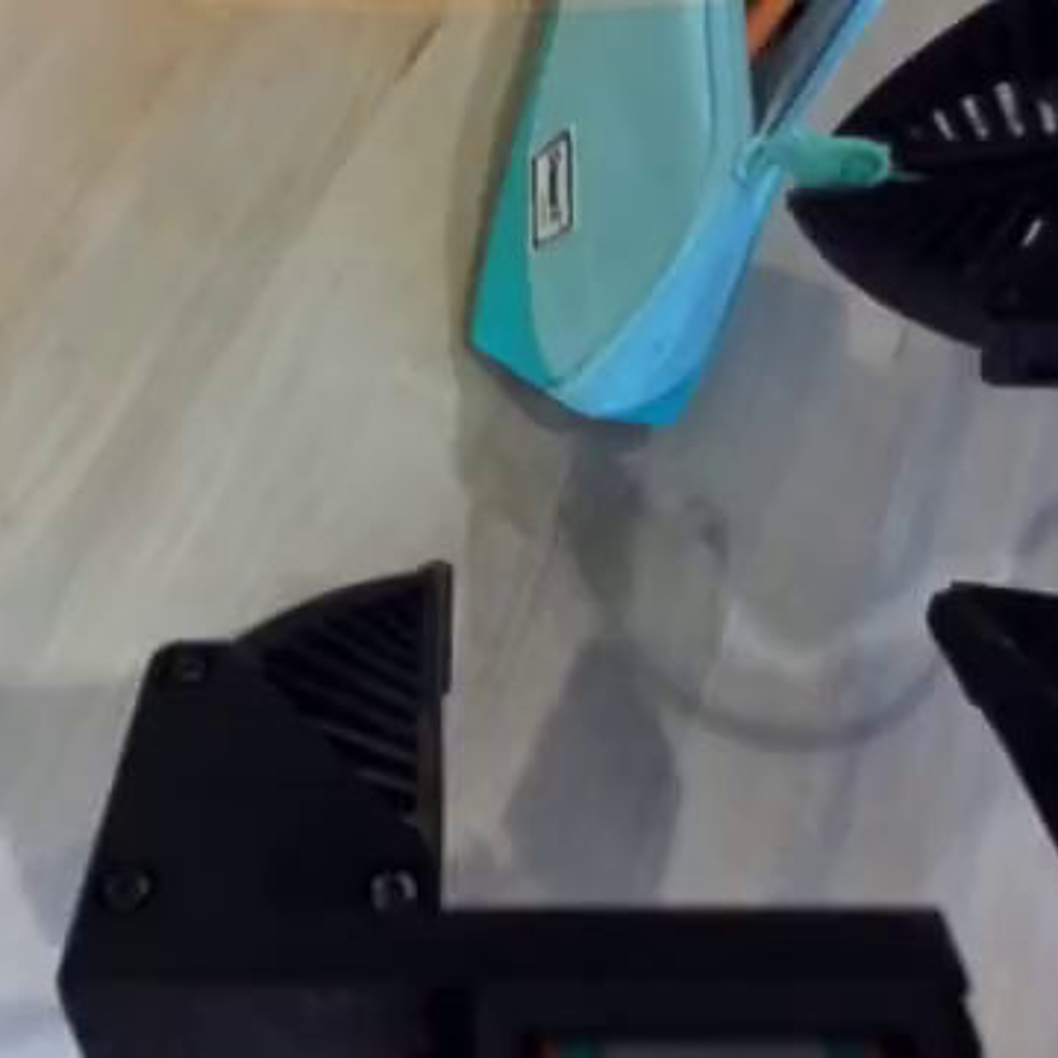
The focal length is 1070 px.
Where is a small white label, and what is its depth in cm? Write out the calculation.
Pixel: (553, 163)
Opposite edges: (552, 139), (552, 239)
Apparent span = 239 - 139 = 100 px
Physical span: about 3.1 cm
Depth = focal length * physical span / apparent span = 1070 * 3.1 / 100 = 33.2 cm
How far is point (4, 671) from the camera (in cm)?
27.0
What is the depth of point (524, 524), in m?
0.340
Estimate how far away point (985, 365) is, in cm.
22.1
